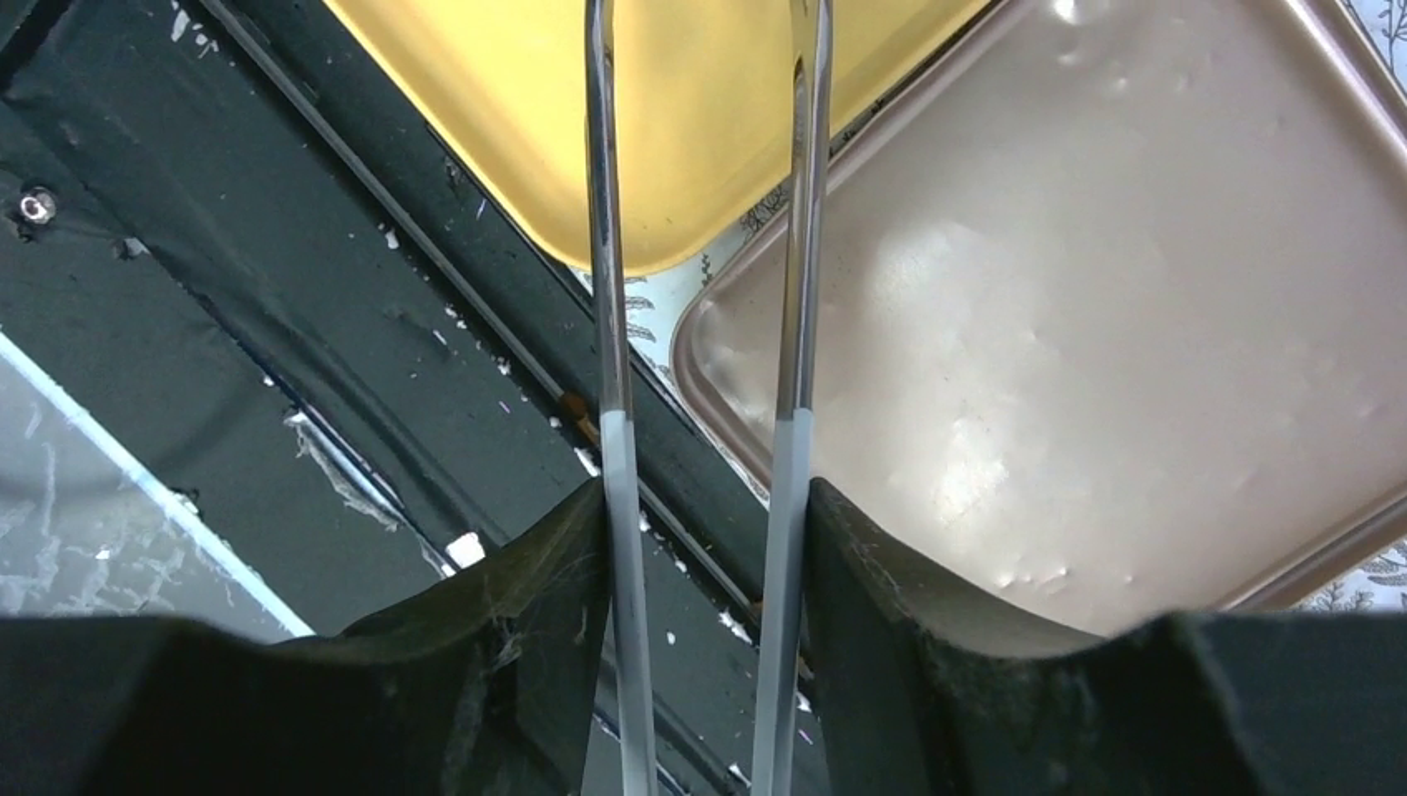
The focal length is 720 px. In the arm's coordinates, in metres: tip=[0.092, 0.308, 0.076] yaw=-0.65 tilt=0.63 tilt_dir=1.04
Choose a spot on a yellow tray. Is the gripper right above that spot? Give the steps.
Yellow tray: pixel (481, 58)
Where the gripper would land: (730, 408)
Gap right in the picture: about -0.068 m
Gap up in the picture: about 0.099 m
Picture right, in the arm's axes = (cos(yaw), sin(yaw)) = (cos(-0.65), sin(-0.65)) = (0.796, -0.605)
Picture up, in the arm's axes = (-sin(yaw), cos(yaw)) = (0.605, 0.796)
Move = gap right * picture right + gap up * picture up = -0.068 * (0.796, -0.605) + 0.099 * (0.605, 0.796) = (0.006, 0.120) m
Goal = tip + move = (0.092, 0.308) + (0.006, 0.120) = (0.098, 0.428) m
Length of the move = sqrt(0.006^2 + 0.120^2) = 0.120 m
Lined up (within 0.02 m)? 0.120 >= 0.02, so no
